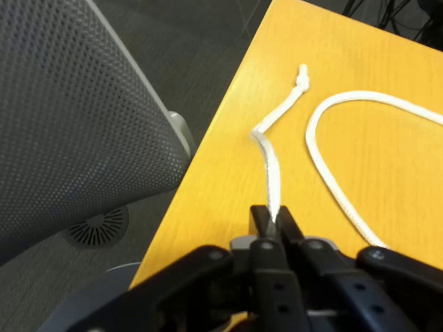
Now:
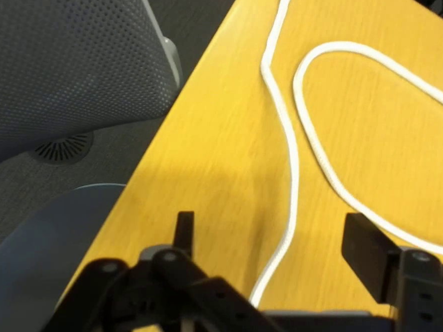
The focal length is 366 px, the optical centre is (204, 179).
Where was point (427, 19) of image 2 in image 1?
[437, 60]
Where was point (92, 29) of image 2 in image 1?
[95, 112]
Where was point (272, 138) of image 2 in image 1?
[292, 195]
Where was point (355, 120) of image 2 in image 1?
[380, 166]
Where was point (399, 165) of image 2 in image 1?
[438, 208]
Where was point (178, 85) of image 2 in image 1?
[189, 154]
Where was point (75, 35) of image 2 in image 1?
[80, 119]
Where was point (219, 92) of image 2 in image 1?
[231, 155]
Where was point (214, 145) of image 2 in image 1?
[231, 209]
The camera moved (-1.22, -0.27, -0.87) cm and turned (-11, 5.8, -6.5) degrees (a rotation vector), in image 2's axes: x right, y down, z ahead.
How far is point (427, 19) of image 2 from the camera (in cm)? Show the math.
Same point in image 1: (437, 60)
Lens distortion: small
Without the rotation = (437, 60) rotated by (11, -5.8, 6.5) degrees = (419, 13)
Shift in x = 419 - 427 = -8 px, too small to triangulate
Depth by eye ≈ 32.3 cm
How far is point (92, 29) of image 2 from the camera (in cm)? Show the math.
Same point in image 1: (95, 112)
Lens distortion: small
Without the rotation = (95, 112) rotated by (11, -5.8, 6.5) degrees = (59, 16)
Shift in x = 59 - 92 = -33 px
Pixels from centre = 59 - 204 = -145 px
Depth = (focal length · move right - pixels from centre · move ahead) / shift = (366 · (-1.22) - (-145) · (-0.87)) / (-33) = (-446.52 - 126.15) / (-33) = -572.67 / (-33) = 17.4 cm
